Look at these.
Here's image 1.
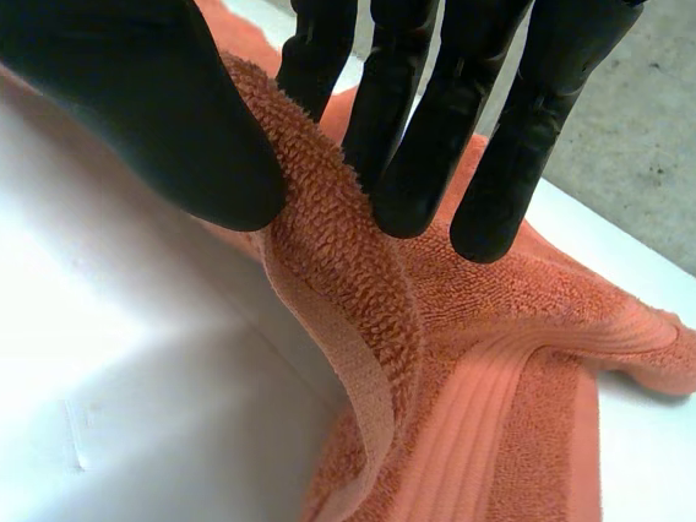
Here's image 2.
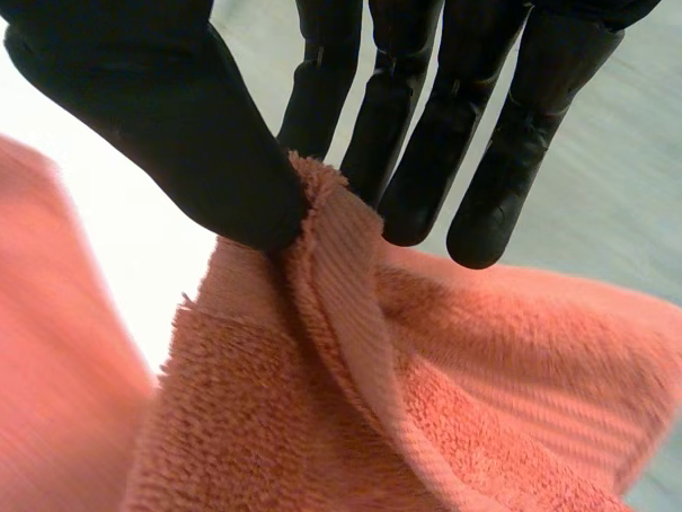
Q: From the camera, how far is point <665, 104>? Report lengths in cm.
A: about 48.3 cm
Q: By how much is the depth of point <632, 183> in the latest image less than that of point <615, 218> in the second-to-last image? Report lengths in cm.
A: 10.2 cm
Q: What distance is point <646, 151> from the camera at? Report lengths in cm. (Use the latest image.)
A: about 48.9 cm
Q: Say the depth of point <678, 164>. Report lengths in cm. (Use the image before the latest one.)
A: about 54.7 cm
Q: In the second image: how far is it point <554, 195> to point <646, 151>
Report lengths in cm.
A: about 10.3 cm
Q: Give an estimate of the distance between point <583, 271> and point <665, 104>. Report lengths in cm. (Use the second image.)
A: about 20.0 cm
